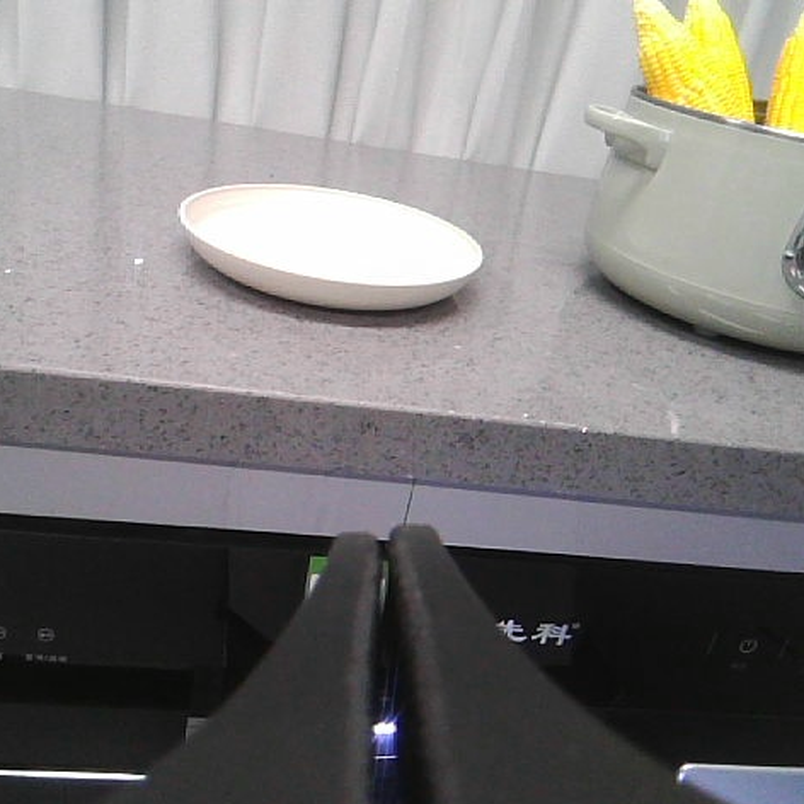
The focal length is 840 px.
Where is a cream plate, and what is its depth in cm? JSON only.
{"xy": [331, 246], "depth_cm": 57.9}
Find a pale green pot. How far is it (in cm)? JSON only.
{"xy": [740, 239], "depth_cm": 50.1}
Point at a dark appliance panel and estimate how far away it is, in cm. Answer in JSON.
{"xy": [41, 631], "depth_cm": 45.0}
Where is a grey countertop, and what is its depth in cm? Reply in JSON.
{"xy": [58, 324], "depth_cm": 42.1}
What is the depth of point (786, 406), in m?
0.475
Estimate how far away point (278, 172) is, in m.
0.775
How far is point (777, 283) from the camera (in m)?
0.499
